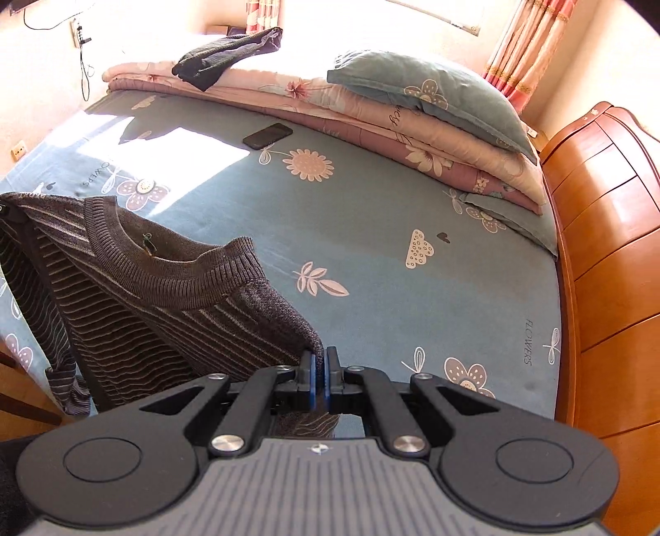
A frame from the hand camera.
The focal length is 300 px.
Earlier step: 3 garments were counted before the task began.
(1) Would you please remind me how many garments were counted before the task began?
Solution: 3 garments
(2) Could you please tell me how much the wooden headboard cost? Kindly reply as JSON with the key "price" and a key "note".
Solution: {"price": null, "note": "The photo can't show what the headboard cost."}
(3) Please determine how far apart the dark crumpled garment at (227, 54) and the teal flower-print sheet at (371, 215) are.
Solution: I'd say 77.7cm.
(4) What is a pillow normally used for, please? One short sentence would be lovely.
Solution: It is used to support the head while resting or sleeping.
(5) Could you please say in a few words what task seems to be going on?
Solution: Handling clothes on a bed
